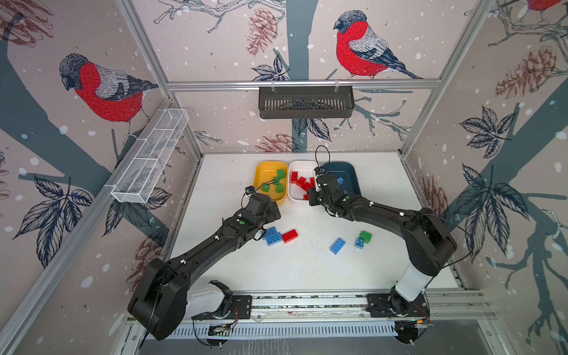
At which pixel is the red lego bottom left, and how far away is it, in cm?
(292, 235), 90.8 cm
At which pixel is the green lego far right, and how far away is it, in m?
(366, 237), 0.889 m
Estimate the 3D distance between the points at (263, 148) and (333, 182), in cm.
65.8
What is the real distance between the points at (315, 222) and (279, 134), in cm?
52.2
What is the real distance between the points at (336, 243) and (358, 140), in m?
0.62
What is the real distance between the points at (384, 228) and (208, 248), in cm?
44.4
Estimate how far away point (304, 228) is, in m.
0.94
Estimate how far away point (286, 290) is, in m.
0.80
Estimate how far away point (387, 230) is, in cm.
56.4
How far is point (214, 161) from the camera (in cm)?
121.8
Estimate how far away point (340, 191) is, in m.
0.71
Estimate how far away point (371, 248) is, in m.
0.88
